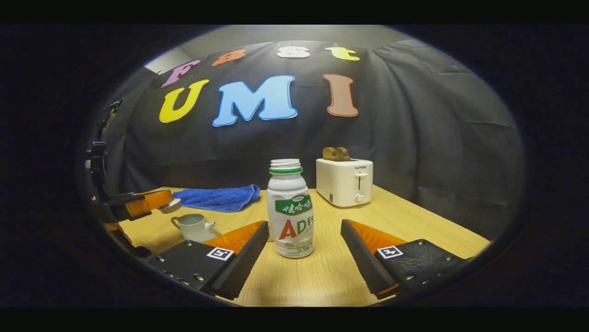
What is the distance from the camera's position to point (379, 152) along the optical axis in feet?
1.79

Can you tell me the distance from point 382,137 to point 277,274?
687 millimetres

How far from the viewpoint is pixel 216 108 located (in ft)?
1.59

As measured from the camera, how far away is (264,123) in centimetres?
51.7

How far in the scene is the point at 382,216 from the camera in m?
0.29

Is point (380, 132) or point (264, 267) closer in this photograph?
point (264, 267)

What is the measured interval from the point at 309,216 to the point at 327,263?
0.322 ft

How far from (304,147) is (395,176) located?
48.9 cm

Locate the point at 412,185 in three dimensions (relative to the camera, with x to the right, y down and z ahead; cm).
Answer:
(64.4, 5.0, 54.2)

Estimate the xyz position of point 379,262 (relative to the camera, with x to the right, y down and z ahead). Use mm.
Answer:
(55, 62, 57)

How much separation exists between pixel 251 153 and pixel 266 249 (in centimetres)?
44.2

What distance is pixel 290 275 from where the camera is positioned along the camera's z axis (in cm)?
14.8

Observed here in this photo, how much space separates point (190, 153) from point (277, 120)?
0.47 m

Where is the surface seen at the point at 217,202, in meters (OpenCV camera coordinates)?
(-0.257, 0.096, 0.404)

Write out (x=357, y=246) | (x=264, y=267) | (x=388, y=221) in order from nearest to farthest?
1. (x=357, y=246)
2. (x=264, y=267)
3. (x=388, y=221)

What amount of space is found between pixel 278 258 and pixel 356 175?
0.29m

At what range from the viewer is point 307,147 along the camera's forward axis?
54.9 cm

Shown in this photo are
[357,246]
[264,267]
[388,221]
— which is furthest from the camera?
[388,221]

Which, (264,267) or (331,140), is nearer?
(264,267)

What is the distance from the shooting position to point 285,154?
555 mm

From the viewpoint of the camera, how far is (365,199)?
0.36 metres

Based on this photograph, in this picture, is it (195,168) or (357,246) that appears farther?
(195,168)

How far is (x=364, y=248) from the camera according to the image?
79mm
